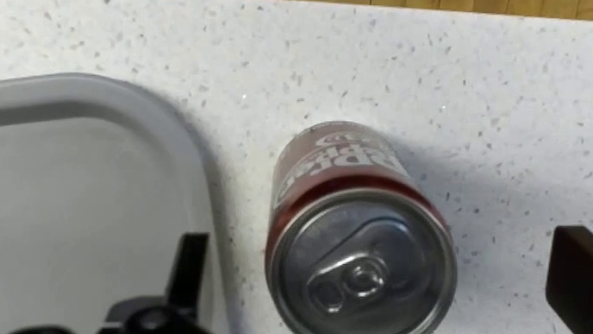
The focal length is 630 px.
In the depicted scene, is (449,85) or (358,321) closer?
(358,321)

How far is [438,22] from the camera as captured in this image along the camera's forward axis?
0.267 m

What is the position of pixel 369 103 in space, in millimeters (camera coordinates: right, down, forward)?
(31, -27, 274)

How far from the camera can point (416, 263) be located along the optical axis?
18.1 centimetres

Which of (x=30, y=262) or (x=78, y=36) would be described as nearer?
(x=78, y=36)

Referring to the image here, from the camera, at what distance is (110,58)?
0.268 metres

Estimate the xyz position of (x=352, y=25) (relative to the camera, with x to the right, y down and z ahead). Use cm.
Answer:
(2.3, -5.9, 26.7)

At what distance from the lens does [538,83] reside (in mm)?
274

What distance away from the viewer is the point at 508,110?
0.906 feet

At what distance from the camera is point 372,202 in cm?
17.9

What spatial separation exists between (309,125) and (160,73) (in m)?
0.068

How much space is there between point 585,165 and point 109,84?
0.208 metres

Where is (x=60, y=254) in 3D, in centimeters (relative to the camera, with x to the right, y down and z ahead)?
(-11.0, 4.1, 28.7)

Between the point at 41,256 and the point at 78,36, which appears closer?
the point at 78,36

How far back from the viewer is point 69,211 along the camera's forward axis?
0.926 feet

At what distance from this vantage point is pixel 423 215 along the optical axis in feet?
0.585

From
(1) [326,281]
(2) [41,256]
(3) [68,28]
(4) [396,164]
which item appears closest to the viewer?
(1) [326,281]

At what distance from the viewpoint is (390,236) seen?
17.9 centimetres

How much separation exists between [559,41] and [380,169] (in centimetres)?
12.4

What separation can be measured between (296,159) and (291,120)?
0.047 m

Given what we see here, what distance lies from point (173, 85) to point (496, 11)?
948mm

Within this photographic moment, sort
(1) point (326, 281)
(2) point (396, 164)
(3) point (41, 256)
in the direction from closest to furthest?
(1) point (326, 281) < (2) point (396, 164) < (3) point (41, 256)

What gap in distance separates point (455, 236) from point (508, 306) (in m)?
0.043
